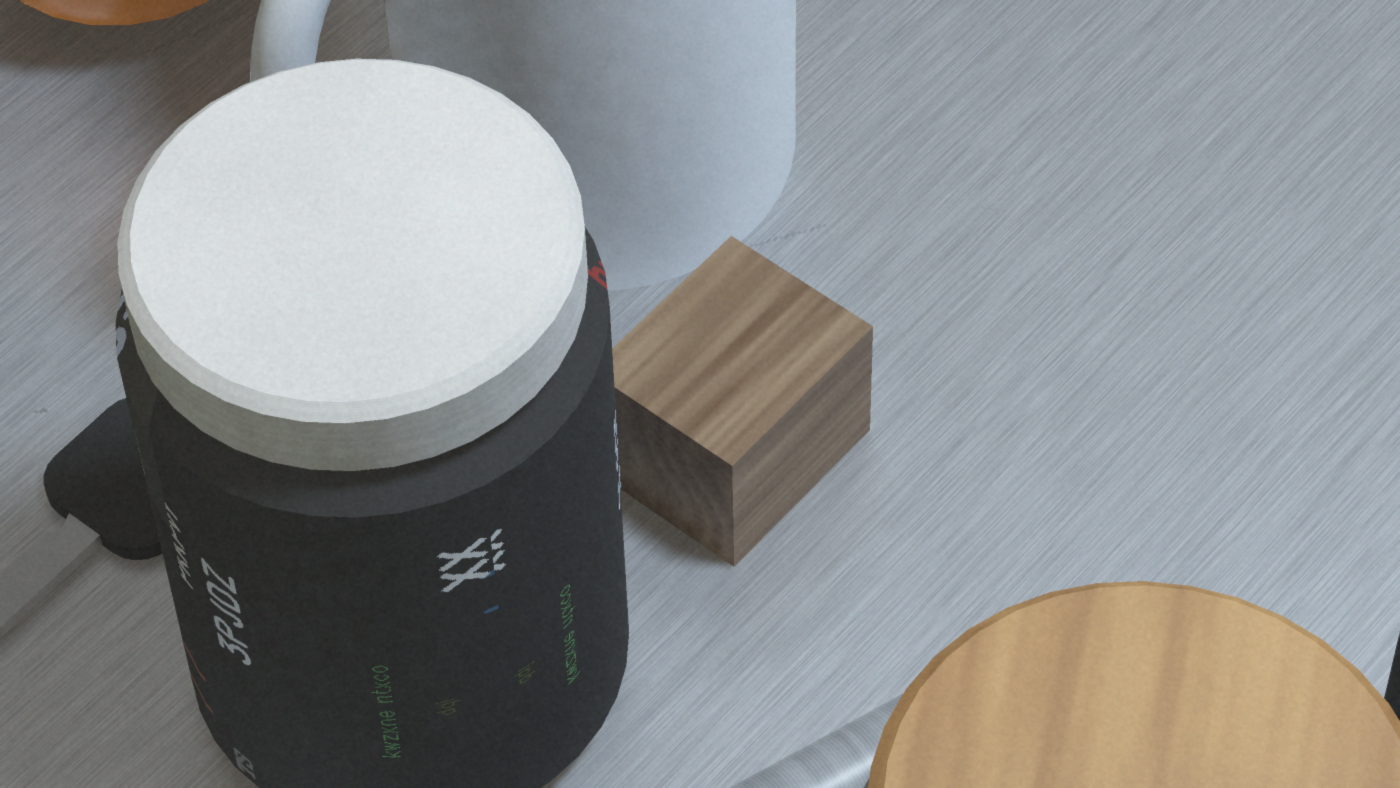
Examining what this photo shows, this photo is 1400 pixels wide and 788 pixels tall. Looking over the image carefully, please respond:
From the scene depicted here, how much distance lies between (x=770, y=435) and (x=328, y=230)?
107 millimetres

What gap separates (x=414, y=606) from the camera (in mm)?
543

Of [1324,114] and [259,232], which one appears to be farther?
[1324,114]

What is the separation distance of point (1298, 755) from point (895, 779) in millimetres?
48

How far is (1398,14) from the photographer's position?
69.6cm

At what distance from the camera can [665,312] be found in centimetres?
62.3

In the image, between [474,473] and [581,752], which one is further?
[581,752]

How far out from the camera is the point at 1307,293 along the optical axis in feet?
2.161

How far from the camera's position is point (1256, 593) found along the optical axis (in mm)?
622

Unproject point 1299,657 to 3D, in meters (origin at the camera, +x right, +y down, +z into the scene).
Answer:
(0.072, 0.032, 0.463)

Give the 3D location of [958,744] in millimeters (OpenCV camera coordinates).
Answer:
(31, 42, 457)

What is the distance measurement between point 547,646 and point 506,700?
1.1 cm

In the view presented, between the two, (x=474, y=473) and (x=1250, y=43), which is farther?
(x=1250, y=43)

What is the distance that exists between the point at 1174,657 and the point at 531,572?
11.9 cm

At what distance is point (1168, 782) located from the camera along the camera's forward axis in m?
0.453

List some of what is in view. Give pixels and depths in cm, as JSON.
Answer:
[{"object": "jar", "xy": [378, 429], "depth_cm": 51.3}]

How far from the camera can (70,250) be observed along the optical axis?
66.9 centimetres

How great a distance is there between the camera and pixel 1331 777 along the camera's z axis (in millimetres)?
453
